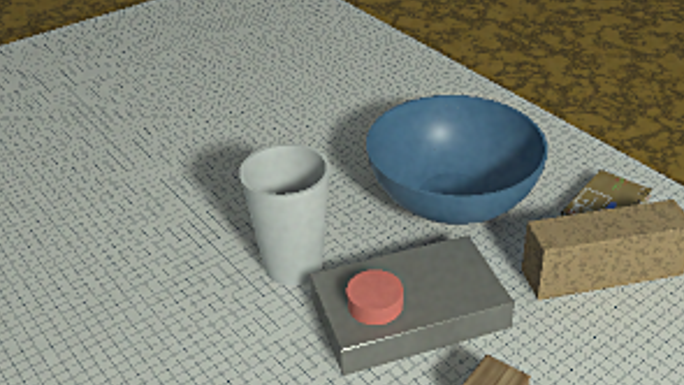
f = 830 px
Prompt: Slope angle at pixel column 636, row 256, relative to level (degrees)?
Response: 90

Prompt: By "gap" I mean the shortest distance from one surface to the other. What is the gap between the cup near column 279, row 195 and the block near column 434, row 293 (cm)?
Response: 1.5

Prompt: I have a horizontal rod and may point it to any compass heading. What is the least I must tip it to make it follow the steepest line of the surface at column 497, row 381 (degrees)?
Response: 0

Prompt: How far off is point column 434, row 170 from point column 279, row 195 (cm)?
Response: 21.6

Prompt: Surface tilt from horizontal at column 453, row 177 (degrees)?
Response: 3

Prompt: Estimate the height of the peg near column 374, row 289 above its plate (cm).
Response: 1.5

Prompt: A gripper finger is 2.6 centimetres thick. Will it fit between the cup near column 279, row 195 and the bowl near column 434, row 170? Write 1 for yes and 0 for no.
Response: 1

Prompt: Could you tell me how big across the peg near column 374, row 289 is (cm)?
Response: 4.0

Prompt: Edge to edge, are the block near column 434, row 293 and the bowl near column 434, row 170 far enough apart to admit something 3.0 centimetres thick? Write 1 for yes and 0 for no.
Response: 0

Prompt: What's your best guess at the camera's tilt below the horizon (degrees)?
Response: 38

